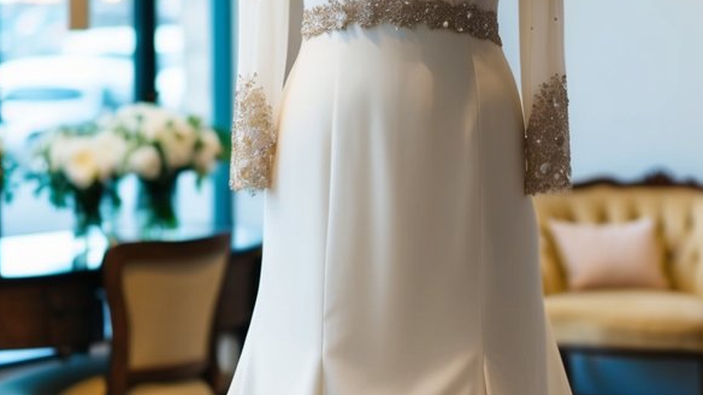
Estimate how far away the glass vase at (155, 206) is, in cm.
522.7
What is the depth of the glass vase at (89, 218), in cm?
511.7
